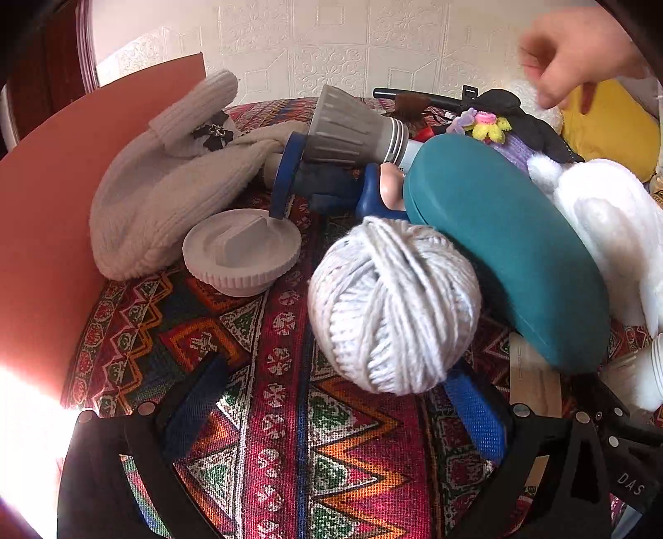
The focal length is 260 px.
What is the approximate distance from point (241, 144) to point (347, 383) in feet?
0.576

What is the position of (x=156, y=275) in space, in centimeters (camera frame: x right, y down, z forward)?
(-11.0, -0.3, 13.3)

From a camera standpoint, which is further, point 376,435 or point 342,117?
point 342,117

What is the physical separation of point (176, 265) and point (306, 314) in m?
0.091

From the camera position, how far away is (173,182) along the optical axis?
0.445 feet

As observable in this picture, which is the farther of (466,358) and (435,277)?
(466,358)

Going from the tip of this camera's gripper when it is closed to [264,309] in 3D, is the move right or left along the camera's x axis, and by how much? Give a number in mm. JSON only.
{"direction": "left", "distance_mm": 31}

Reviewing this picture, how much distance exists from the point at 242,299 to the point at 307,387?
5.5cm

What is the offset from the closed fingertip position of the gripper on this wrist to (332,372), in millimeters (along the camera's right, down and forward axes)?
(1, 3, -31)

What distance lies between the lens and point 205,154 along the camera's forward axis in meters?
0.156

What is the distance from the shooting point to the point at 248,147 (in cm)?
16.5

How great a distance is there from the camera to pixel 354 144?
0.133m

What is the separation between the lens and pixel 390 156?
138 millimetres

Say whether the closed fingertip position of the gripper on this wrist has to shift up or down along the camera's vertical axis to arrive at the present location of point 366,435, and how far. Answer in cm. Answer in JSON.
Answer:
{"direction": "down", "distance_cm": 2.4}

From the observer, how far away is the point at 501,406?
61 mm

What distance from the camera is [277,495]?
2.65 inches

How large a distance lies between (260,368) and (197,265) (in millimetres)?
54

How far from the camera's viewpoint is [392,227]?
0.081 metres

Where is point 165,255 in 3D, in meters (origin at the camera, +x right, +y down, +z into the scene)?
(-0.097, -0.014, 0.127)

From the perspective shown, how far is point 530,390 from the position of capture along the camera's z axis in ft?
0.286

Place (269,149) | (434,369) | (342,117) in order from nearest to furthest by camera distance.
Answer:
(434,369) < (342,117) < (269,149)

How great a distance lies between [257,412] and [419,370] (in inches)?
2.53

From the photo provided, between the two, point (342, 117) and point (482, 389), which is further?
point (342, 117)

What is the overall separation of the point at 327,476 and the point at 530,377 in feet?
0.343

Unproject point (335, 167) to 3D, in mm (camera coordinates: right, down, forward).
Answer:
(2, -63, 134)

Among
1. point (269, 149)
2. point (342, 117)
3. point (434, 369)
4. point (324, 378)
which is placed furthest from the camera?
point (269, 149)

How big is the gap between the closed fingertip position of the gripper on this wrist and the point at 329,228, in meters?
0.069
